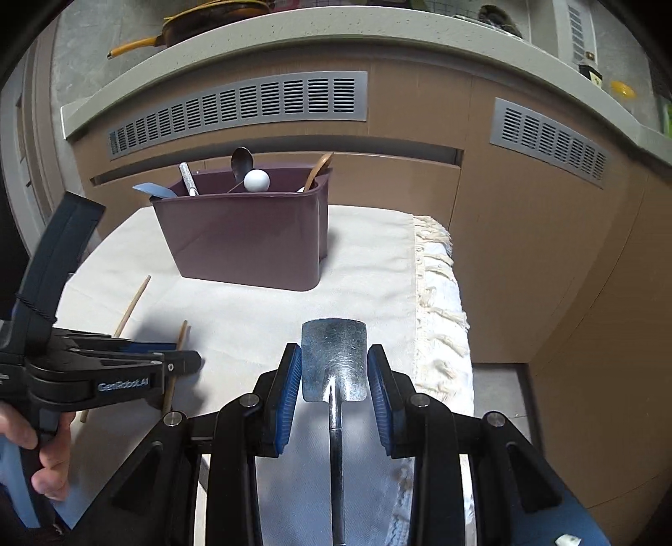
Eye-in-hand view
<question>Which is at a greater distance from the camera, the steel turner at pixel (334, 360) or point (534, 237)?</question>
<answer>Point (534, 237)</answer>
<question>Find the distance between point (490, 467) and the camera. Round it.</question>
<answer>Approximately 5 centimeters</answer>
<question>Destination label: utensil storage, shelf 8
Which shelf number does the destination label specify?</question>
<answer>Shelf 8.</answer>
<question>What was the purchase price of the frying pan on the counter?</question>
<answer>The price of the pan cannot be determined from the photo.</answer>
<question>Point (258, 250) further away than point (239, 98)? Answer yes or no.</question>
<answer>No</answer>
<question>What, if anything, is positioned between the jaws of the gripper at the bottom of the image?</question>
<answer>A metal utensil with a flat blade.</answer>
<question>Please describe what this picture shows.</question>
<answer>In a kitchen, a gripper is positioned above a surface covered with a pale fringed cloth, on which a purple container of utensils stands, while a hand holds another black gripper device at the left.</answer>
